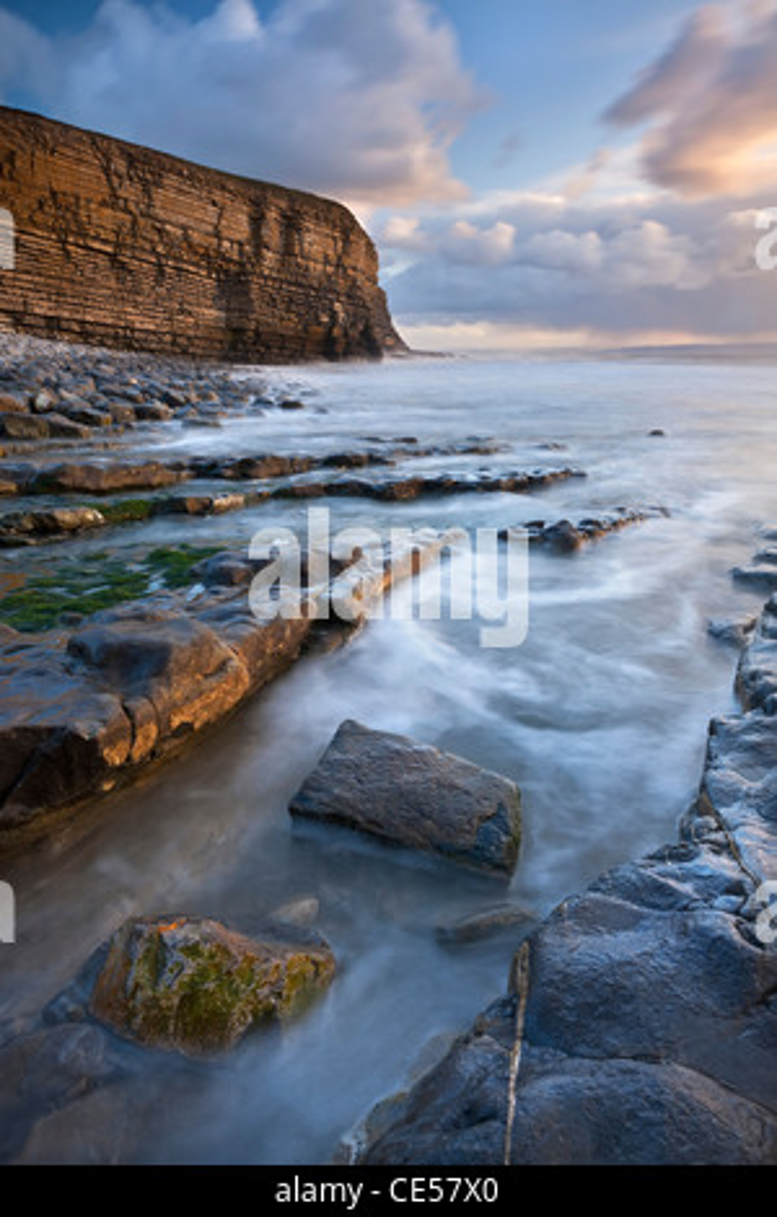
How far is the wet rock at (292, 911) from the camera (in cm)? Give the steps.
Opposite edges: (270, 914), (318, 913)
Physical span ≈ 13.0 cm
Apparent span = √((318 − 270)² + (914 − 913)²) = 48 px
Focal length ≈ 680 px
Distance = focal length × physical span / apparent span = 680 × 13.0 / 48 = 184.2 cm
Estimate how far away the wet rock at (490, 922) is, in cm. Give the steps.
Opposite edges: (436, 941), (531, 910)
Physical span ≈ 26.8 cm
Apparent span = √((531 − 436)² + (941 − 910)²) = 100 px
Distance = focal length × physical span / apparent span = 680 × 26.8 / 100 = 182.2 cm
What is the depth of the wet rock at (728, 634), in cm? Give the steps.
Opposite edges: (706, 631), (756, 624)
Physical span ≈ 27.4 cm
Apparent span = √((756 − 706)² + (631 − 624)²) = 50 px
Distance = focal length × physical span / apparent span = 680 × 27.4 / 50 = 372.6 cm
